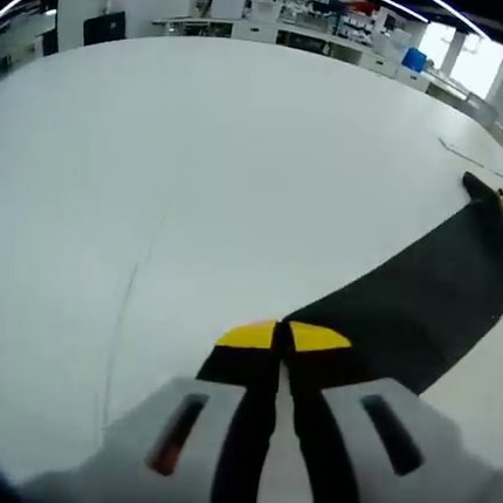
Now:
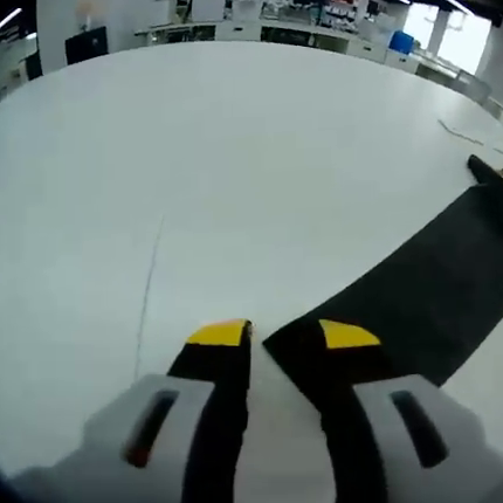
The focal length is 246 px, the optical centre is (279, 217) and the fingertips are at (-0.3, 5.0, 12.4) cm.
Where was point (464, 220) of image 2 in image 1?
[457, 237]
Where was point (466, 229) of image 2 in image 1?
[458, 245]
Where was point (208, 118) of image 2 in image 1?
[212, 112]
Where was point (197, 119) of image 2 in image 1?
[201, 112]
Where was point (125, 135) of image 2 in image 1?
[134, 119]
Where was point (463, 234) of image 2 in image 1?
[455, 250]
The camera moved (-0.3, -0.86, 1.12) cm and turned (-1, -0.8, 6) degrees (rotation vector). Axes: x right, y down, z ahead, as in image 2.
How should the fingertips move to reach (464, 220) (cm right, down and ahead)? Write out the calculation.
In image 1: (457, 237)
Lens distortion: too large to triangulate
Estimated depth ≈ 19.9 cm
Right of the camera ≈ 18.9 cm
Down from the camera ≈ 0.3 cm
From the fingertips = (right, down, depth) - fingertips = (18.9, 0.3, 19.9) - (-0.3, 5.0, 12.4) = (19.2, -4.7, 7.5) cm
Between the fingers? no
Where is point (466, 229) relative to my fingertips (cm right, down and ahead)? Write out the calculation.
In image 1: (458, 245)
Lens distortion: too large to triangulate
Estimated depth ≈ 19.0 cm
Right of the camera ≈ 18.3 cm
Down from the camera ≈ 1.2 cm
From the fingertips = (right, down, depth) - fingertips = (18.3, 1.2, 19.0) - (-0.3, 5.0, 12.4) = (18.6, -3.8, 6.6) cm
Between the fingers? no
